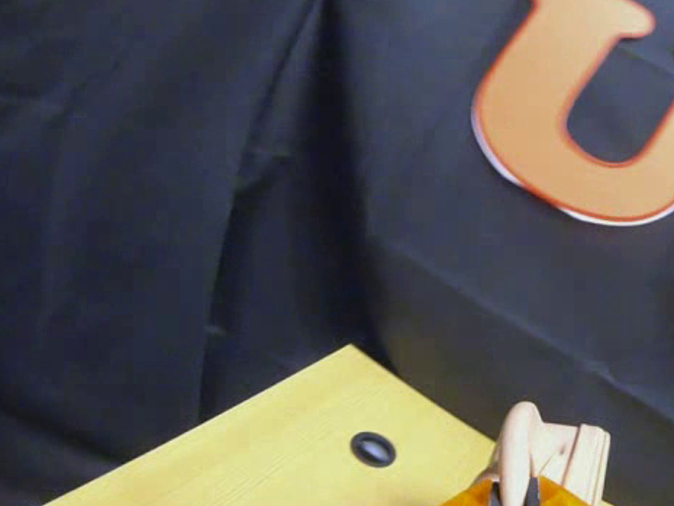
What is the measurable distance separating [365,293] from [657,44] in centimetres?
45.4

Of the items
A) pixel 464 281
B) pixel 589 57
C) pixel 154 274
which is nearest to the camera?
pixel 589 57

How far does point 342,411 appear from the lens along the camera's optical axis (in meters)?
0.485

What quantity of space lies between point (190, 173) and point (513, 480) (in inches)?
22.40

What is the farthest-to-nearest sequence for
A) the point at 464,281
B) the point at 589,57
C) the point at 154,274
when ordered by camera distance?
1. the point at 154,274
2. the point at 464,281
3. the point at 589,57

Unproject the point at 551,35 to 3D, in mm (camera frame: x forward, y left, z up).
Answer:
(379, -189, 255)

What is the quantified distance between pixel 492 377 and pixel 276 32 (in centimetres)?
54.5

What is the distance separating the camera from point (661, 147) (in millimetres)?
332

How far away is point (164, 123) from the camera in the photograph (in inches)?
21.17

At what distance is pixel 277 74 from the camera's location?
1.810 feet

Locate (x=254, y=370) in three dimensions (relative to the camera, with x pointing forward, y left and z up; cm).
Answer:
(71.7, 14.4, -20.4)

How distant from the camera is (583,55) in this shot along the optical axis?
0.364 metres

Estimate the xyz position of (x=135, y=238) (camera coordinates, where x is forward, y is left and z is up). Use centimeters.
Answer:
(59.9, 28.8, 2.7)

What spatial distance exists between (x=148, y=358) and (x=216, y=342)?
120mm

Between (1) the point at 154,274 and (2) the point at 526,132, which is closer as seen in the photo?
(2) the point at 526,132

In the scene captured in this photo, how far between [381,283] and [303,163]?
0.200 metres

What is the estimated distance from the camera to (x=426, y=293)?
1.655 feet

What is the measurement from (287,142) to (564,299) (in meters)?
0.397

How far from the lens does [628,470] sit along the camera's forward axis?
392mm

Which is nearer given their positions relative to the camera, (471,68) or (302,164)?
(471,68)

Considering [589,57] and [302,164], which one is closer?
[589,57]

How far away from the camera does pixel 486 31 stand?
0.418 metres

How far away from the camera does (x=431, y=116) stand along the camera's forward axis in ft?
1.524
